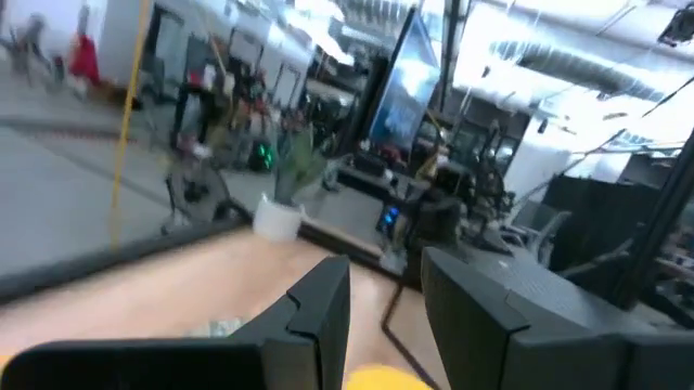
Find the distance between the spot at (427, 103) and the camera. Approx. 1.57 m.
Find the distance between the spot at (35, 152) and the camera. Approx. 2.86 m.
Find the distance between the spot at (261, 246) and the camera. Approx. 0.66 m.
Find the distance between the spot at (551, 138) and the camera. Approx. 4.42 m.
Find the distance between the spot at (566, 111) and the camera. Approx. 4.35 m.
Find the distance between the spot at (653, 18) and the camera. Approx. 3.58 m.
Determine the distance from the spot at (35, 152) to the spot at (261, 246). Approx. 3.30 m.
